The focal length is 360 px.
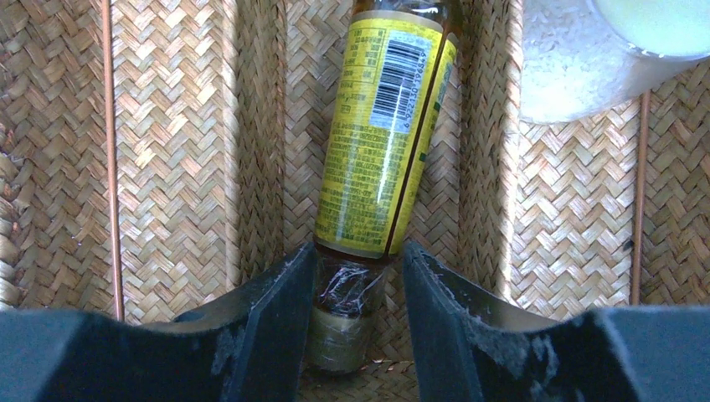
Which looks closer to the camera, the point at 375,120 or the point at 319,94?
the point at 375,120

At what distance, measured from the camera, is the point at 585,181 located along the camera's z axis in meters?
0.161

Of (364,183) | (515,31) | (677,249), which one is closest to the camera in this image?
(515,31)

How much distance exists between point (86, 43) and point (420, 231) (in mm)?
178

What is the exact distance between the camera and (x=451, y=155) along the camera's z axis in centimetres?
16.4

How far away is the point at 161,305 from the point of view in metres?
0.172

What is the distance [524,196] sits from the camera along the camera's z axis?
16.3cm

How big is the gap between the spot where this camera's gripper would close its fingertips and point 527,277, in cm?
8.0

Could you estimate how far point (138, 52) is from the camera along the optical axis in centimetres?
16.7

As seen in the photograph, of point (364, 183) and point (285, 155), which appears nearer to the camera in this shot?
point (364, 183)

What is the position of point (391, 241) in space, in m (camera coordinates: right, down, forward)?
(0.012, 0.014, 0.137)

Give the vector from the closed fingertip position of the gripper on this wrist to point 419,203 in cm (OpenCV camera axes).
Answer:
(2.9, -1.9, 1.6)

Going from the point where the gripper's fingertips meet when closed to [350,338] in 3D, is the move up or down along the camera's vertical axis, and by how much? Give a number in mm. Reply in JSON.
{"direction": "down", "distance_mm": 34}

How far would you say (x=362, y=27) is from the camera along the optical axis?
12.7 cm

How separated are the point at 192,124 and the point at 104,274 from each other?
8.3 cm

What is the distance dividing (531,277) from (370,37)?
0.406ft

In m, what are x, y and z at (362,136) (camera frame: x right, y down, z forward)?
(0.002, -0.024, 0.130)

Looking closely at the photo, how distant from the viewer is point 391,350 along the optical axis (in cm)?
16.8

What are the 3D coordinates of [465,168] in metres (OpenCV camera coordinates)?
(0.045, -0.015, 0.152)

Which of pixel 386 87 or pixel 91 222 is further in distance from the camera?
pixel 91 222

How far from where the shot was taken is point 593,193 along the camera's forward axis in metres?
0.161

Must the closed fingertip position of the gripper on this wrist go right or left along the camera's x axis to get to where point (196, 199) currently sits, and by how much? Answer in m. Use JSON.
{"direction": "left", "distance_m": 0.075}

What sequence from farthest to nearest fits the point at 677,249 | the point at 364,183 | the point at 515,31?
the point at 677,249 > the point at 364,183 > the point at 515,31

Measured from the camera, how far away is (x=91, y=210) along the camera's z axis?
170 millimetres

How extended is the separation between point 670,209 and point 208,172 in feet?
0.685

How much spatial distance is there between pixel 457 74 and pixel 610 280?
0.116 meters

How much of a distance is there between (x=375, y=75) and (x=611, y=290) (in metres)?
0.142
